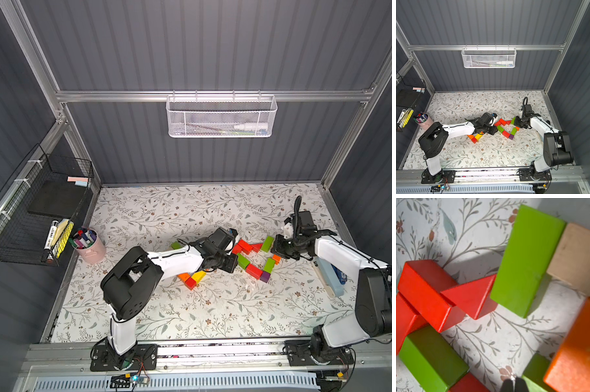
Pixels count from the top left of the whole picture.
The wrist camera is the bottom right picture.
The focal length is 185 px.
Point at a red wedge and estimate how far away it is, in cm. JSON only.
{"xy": [473, 296], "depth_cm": 13.5}
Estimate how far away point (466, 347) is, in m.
0.185
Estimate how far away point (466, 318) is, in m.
0.178
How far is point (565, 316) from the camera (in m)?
0.137
